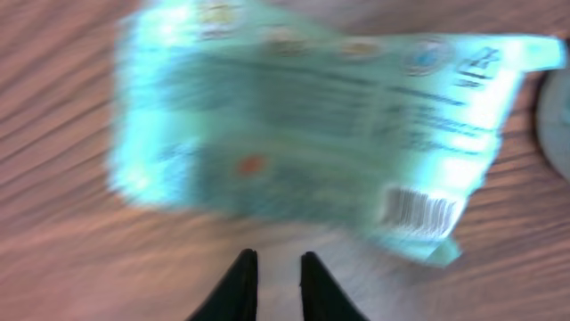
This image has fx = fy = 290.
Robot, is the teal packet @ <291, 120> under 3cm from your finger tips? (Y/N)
N
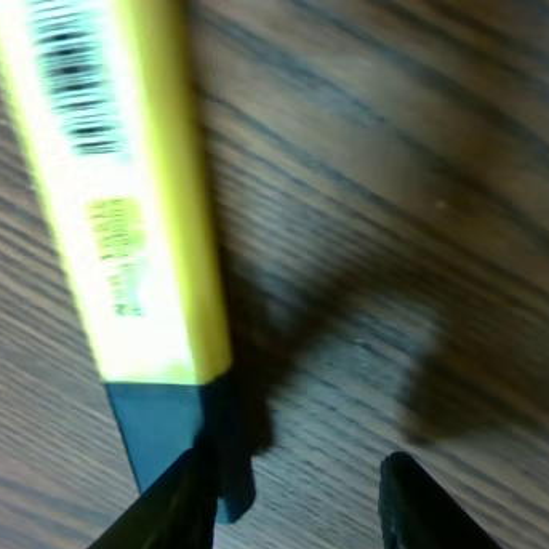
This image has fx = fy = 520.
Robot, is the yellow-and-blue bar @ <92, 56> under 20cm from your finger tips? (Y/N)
Y
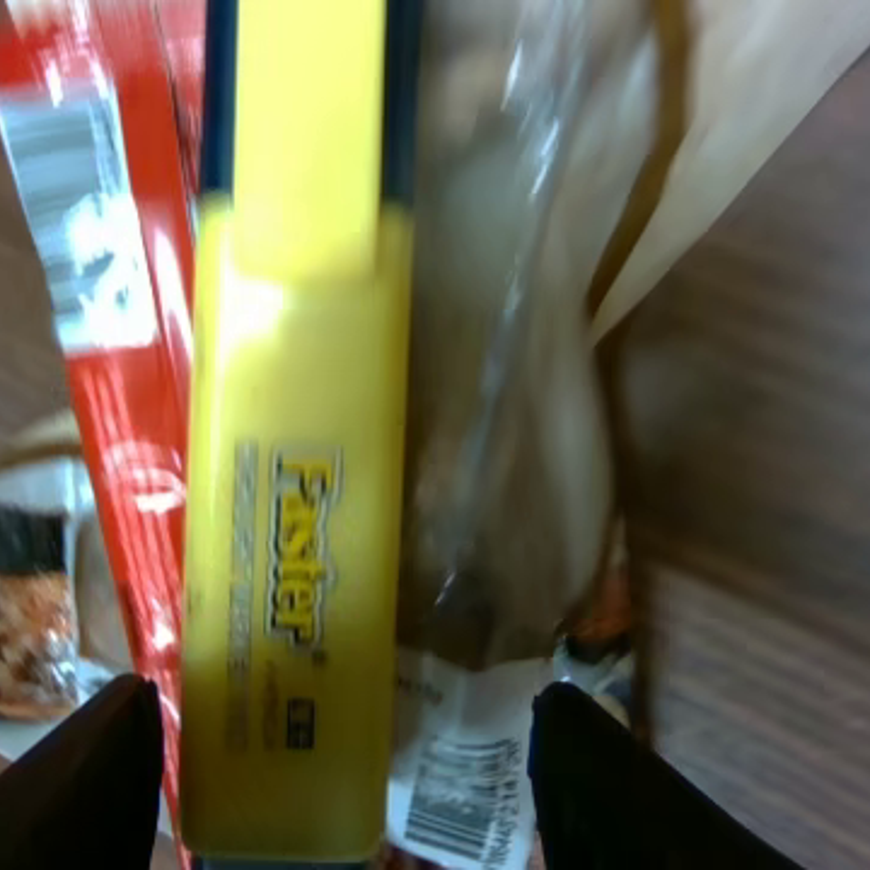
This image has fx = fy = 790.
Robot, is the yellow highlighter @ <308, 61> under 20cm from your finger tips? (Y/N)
Y
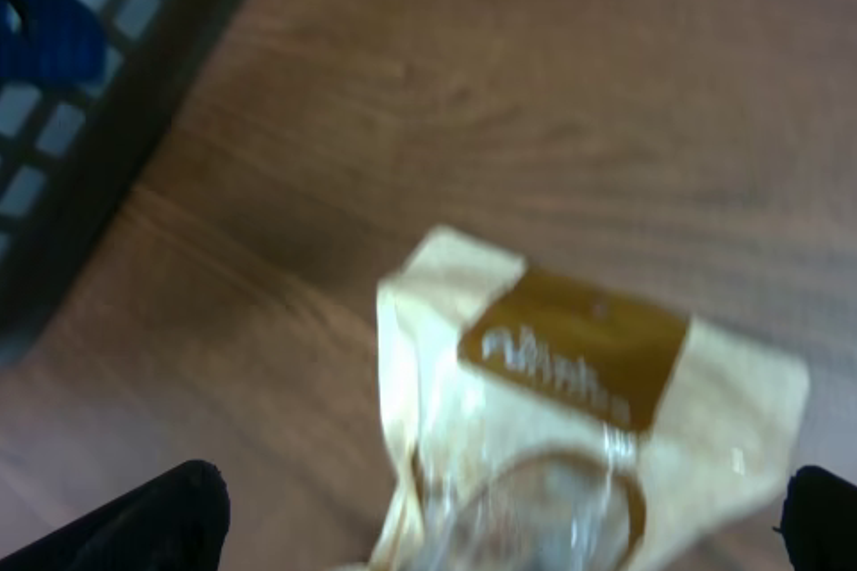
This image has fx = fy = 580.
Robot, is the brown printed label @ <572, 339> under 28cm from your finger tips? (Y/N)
Y
